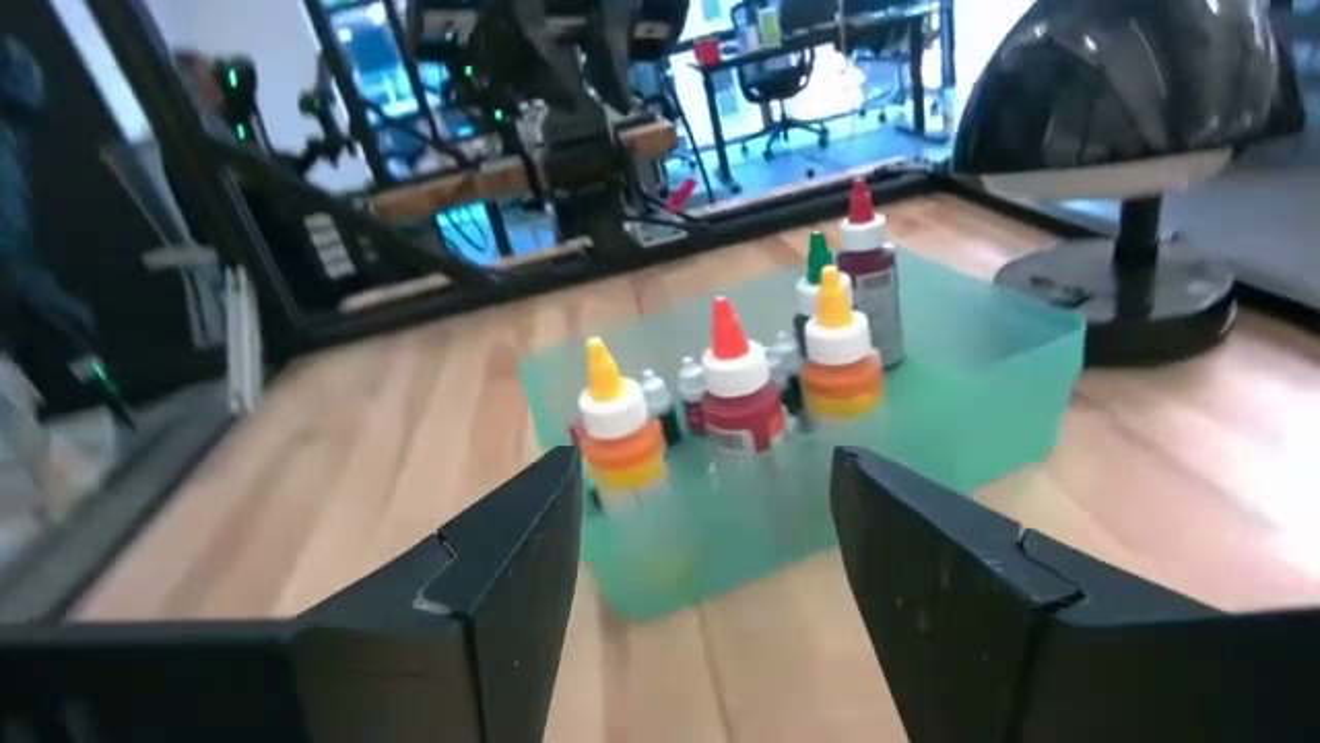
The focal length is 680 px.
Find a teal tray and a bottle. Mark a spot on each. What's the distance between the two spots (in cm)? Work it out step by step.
Teal tray: pixel (964, 422), depth: about 29.2 cm
Bottle: pixel (869, 261), depth: about 40.4 cm
Difference across the image: about 8.8 cm
Depth difference = 40.4 - 29.2 = 11.2 cm
Straight-line distance = sqrt(difference across the image^2 + depth difference^2) = sqrt(8.8^2 + 11.2^2) = 14.2 cm
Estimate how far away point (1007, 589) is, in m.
0.07
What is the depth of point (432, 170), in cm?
175.5
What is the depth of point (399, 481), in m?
0.44
